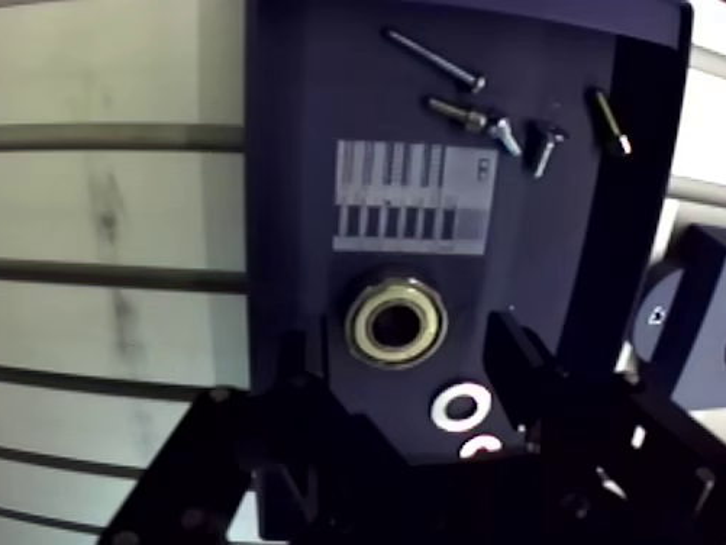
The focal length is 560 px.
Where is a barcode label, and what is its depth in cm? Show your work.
Position in the image: (415, 187)
Edges: (336, 195), (491, 200)
Apparent size = √((491 − 336)² + (200 − 195)²) = 155 px
Real size ≈ 5.0 cm
Depth = focal length × real size ÷ apparent size = 560 × 5.0 ÷ 155 = 18.1 cm
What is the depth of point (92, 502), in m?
0.243
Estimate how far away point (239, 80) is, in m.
0.159
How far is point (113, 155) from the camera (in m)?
0.169
